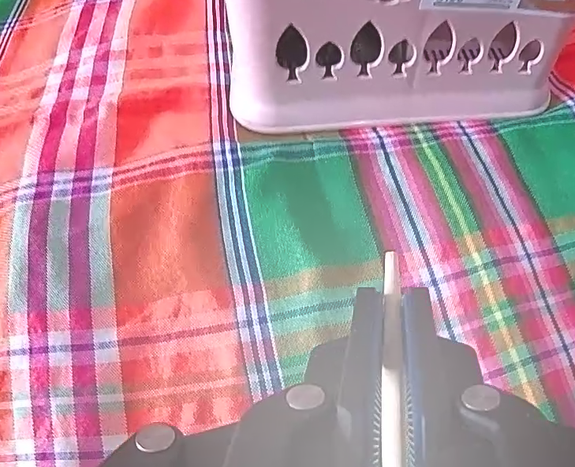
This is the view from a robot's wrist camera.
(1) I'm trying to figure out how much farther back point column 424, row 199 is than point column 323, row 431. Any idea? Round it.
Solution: ~10 cm.
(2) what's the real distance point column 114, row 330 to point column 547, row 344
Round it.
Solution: ~14 cm.
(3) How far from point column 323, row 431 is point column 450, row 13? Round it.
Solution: ~14 cm.
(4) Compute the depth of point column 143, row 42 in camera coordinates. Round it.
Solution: ~23 cm.
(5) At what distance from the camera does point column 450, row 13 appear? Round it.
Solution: ~15 cm.
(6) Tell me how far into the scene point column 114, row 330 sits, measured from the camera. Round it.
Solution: ~16 cm.
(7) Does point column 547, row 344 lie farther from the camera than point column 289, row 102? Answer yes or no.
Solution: No.
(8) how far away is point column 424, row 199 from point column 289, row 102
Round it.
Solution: ~7 cm.
